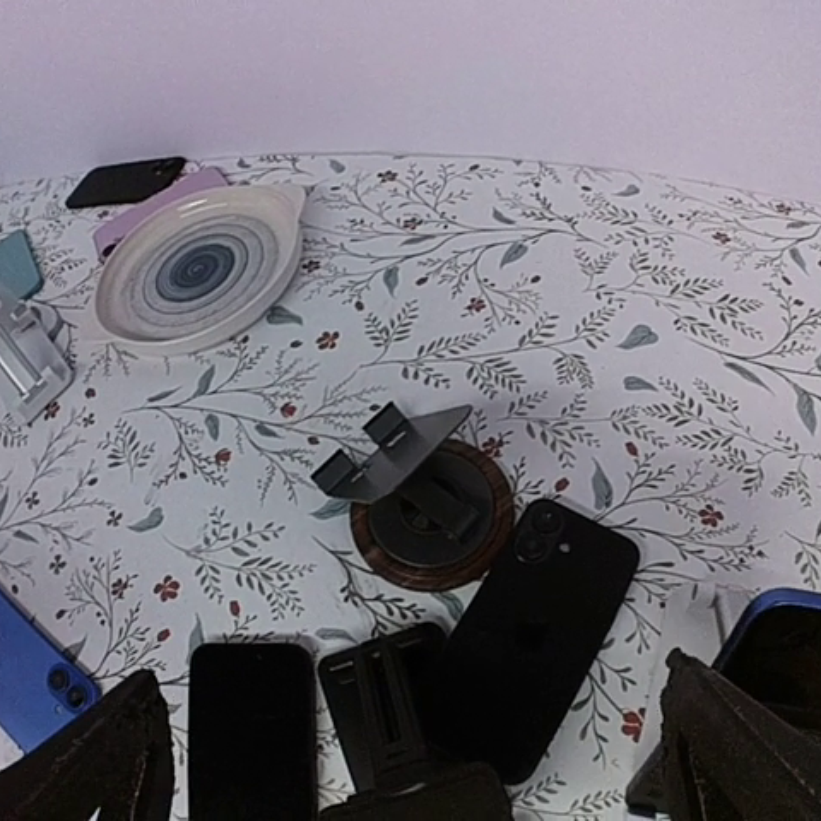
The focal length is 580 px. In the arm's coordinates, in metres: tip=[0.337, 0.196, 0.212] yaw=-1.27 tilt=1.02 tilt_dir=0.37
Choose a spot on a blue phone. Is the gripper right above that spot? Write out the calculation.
Blue phone: at (19, 674)
Spot straight below the gripper: (461, 729)
Offset right in the image ≈ -0.279 m
Offset up in the image ≈ 0.011 m
Image right, in the arm's axes = (cos(yaw), sin(yaw)) = (cos(-1.27), sin(-1.27)) = (0.296, -0.955)
Image up, in the arm's axes = (-sin(yaw), cos(yaw)) = (0.955, 0.296)
Move = offset right × image right + offset up × image up = -0.279 × (0.296, -0.955) + 0.011 × (0.955, 0.296) = (-0.072, 0.270) m
New position = tip + move = (0.337, 0.196) + (-0.072, 0.270) = (0.265, 0.466) m
Length of the move = √((-0.072)² + 0.270²) = 0.279 m
Lined up (within 0.02 m)? 0.279 ≥ 0.02, so no
